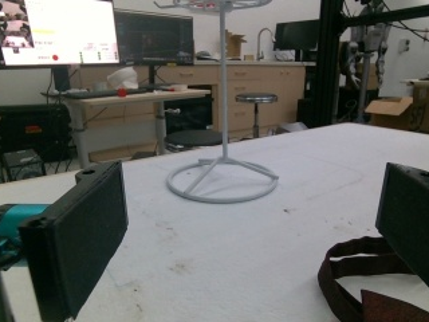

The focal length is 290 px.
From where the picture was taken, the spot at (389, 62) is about 3.95 metres away.
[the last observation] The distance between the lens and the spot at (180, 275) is 0.20 metres.
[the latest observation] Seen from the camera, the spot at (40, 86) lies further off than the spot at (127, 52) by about 0.87 metres.
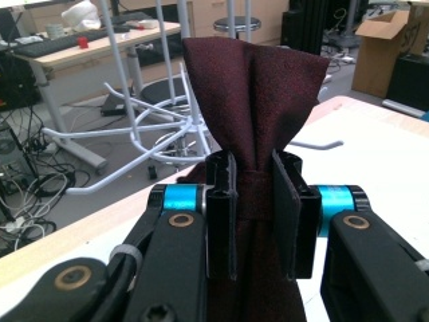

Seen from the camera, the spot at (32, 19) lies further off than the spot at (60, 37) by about 0.23 metres.
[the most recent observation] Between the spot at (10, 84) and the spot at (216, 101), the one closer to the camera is the spot at (216, 101).
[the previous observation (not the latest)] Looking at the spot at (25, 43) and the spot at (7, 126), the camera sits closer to the spot at (25, 43).
